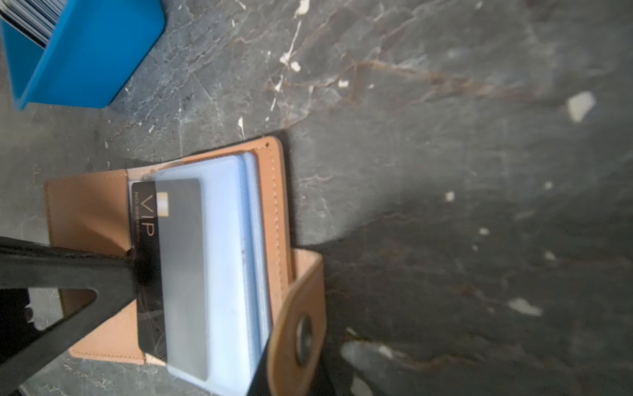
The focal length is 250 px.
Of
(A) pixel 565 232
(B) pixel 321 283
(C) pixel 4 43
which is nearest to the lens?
(A) pixel 565 232

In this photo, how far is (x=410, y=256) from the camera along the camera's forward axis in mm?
81

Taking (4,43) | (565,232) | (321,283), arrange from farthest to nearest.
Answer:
(4,43) > (321,283) > (565,232)

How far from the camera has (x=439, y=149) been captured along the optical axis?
0.252ft

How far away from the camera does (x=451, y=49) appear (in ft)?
0.245

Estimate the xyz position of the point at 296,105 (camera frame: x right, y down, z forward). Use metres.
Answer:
(-0.008, -0.033, 0.095)

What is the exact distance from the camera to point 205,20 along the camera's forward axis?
0.372ft

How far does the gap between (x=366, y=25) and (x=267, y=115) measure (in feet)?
0.150

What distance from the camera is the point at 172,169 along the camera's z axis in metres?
0.114

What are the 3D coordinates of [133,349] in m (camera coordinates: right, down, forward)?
(-0.099, 0.077, 0.124)

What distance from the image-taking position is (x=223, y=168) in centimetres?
10.0

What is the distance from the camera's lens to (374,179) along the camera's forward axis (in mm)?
85

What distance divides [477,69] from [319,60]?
49 mm

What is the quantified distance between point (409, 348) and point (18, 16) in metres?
0.214

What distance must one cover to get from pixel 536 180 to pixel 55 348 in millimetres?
179

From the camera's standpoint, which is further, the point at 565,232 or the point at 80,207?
the point at 80,207

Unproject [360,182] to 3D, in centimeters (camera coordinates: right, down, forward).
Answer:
(1.4, -0.5, 8.6)

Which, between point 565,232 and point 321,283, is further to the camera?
point 321,283

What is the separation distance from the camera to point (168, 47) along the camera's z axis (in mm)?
125

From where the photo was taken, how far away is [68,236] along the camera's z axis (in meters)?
0.121

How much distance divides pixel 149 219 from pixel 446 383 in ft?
0.450

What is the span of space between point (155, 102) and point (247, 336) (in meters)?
0.124
